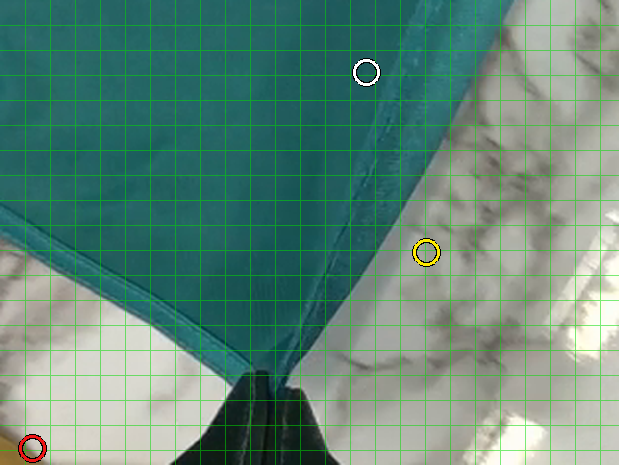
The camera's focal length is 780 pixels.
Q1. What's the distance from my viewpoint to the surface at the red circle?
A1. 9.2 inches

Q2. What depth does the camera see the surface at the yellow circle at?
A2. 8.1 inches

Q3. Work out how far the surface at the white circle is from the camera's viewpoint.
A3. 7.8 inches

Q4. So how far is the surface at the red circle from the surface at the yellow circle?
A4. 5.3 inches

